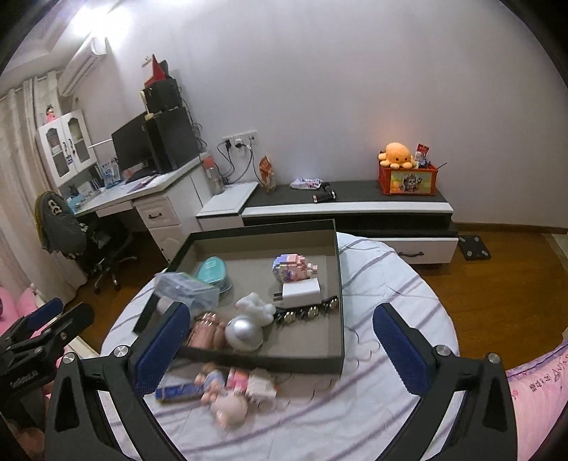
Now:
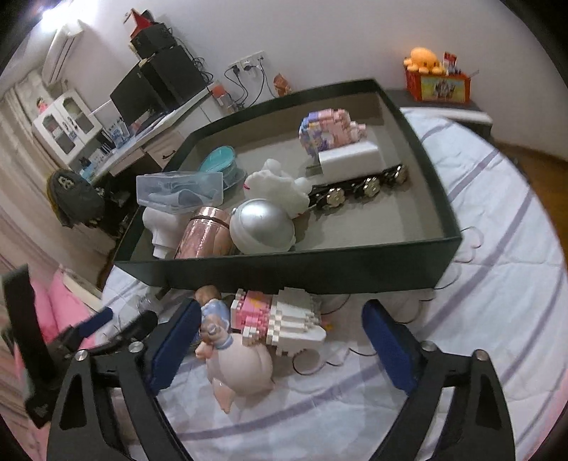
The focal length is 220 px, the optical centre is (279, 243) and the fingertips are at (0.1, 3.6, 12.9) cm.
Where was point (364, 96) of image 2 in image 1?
[325, 231]
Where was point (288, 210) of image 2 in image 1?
[260, 325]
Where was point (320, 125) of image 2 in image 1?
[287, 266]
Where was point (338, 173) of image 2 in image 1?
[292, 303]
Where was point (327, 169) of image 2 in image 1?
[286, 301]
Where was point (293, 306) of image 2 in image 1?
[260, 378]
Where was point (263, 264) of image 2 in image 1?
[244, 355]
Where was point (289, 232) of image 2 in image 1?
[259, 337]
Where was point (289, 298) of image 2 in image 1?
[258, 373]
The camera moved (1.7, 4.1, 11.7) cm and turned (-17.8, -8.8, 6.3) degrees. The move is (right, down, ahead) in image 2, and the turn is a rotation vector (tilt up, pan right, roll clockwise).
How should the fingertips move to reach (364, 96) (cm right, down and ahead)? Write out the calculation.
Same point in image 1: (325, 231)
Lens distortion: too large to triangulate
Depth ≈ 20.8 cm
Right of the camera ≈ 10.3 cm
Down from the camera ≈ -17.9 cm
Offset = (right, down, depth) - fingertips = (10.3, -17.9, 20.8) - (0.1, 3.6, 12.9) = (10.2, -21.5, 7.9) cm
Would the fingertips close on that exact spot? no
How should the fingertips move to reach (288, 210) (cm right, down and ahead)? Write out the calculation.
Same point in image 1: (260, 325)
Lens distortion: too large to triangulate
Depth ≈ 15.2 cm
Right of the camera = (x - centre x) × depth / focal length = (288 - 279) × 15.2 / 220 = 0.6 cm
Down from the camera = (y - centre y) × depth / focal length = (210 - 243) × 15.2 / 220 = -2.3 cm
Offset = (right, down, depth) - fingertips = (0.6, -2.3, 15.2) - (0.1, 3.6, 12.9) = (0.5, -5.9, 2.3) cm
Would the fingertips close on that exact spot? no
